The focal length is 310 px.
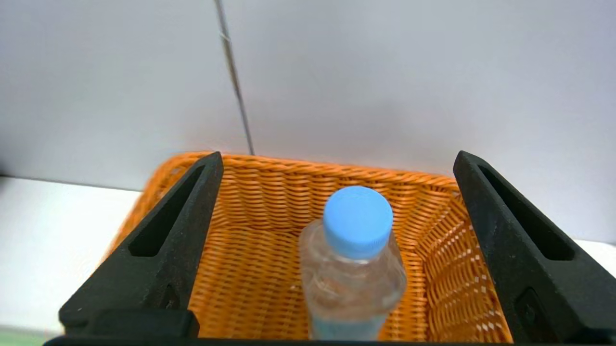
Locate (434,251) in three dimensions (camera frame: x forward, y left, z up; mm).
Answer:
(293, -117, -72)

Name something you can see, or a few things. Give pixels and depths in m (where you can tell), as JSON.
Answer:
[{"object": "light-blue cap", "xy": [357, 221]}, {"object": "orange-tan basket", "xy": [240, 269], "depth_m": 0.310}]

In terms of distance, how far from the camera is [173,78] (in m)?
0.238

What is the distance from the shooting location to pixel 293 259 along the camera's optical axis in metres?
0.317

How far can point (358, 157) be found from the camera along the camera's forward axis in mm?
282

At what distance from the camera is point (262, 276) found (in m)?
0.305

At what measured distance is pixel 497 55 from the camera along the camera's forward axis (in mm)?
189

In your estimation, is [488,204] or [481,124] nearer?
[488,204]

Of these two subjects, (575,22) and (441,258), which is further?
(441,258)

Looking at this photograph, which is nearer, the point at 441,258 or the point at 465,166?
the point at 465,166

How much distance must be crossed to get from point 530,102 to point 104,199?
17.43 inches

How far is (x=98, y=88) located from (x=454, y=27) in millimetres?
273

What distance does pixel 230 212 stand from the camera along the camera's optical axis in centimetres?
33.2

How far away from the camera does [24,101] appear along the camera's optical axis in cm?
28.6

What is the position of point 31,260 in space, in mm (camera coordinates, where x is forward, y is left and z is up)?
(328, 296, -91)

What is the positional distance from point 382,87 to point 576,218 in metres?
0.258

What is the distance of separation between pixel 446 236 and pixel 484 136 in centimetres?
9.6

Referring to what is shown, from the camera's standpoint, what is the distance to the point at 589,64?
0.606 ft
